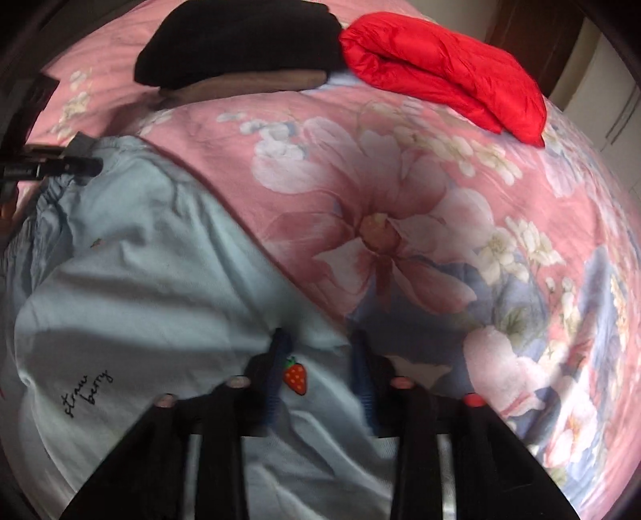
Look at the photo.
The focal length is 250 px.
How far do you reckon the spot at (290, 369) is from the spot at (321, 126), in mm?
about 171 mm
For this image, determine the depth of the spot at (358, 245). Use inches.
about 5 in
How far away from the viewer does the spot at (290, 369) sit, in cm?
about 10 cm
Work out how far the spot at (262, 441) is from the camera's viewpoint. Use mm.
about 87 mm
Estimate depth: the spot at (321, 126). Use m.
about 0.17 m
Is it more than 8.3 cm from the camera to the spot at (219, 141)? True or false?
true
